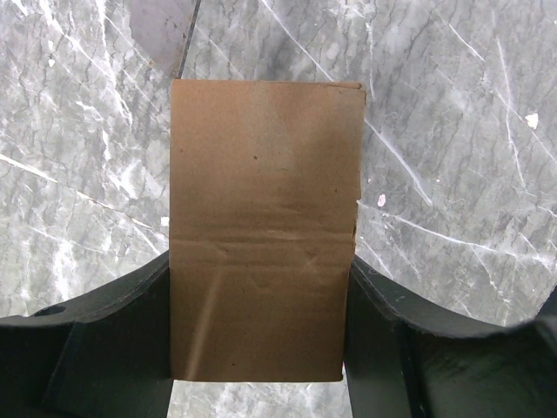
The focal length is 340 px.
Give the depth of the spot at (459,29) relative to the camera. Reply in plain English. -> The z-distance from the camera to the spot at (459,29) is 0.207 metres.
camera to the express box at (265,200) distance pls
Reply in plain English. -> Seen from the camera, the express box at (265,200) lies at a depth of 0.109 metres.
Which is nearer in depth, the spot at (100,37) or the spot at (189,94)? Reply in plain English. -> Of the spot at (100,37) and the spot at (189,94), the shallower in depth is the spot at (189,94).
